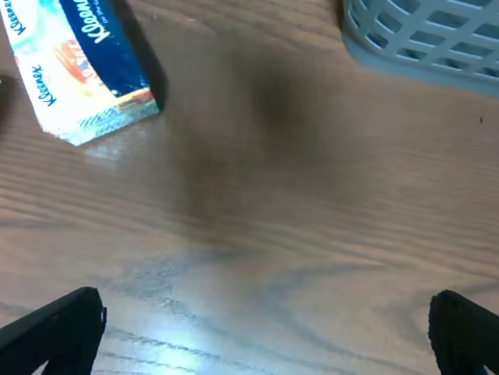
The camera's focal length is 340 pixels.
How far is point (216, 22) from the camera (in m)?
0.302
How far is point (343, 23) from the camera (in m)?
0.294
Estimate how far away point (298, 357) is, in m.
0.260
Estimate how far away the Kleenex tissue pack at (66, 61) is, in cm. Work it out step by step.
Physical span: about 7.2 cm
Edges: (21, 79), (125, 38)
Span in pixels = sqrt((125 - 21)^2 + (79 - 38)^2) = 112 px
Distance = focal length * physical span / span in pixels = 340 * 7.2 / 112 = 21.9 cm
